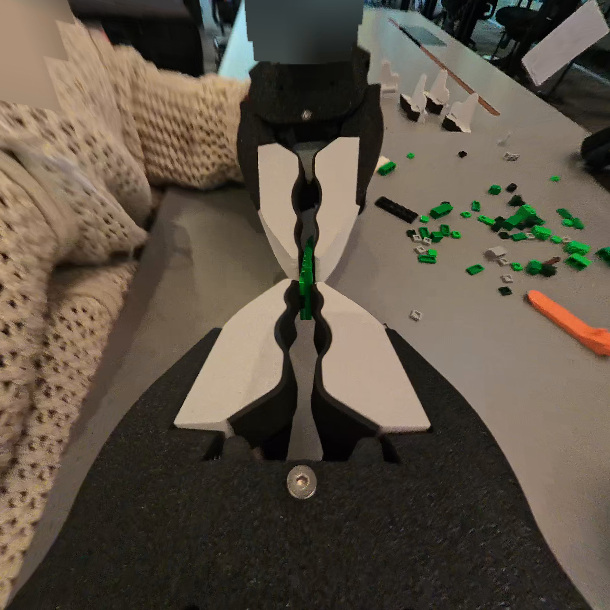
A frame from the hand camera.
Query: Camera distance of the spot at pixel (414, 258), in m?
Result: 0.255 m, roughly.
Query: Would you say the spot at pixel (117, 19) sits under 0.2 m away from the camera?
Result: No.
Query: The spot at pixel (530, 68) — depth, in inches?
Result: Looks like 88.0 in.
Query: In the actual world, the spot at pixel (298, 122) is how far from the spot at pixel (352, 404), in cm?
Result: About 16.4 cm.
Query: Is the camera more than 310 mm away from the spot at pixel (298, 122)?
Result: No.
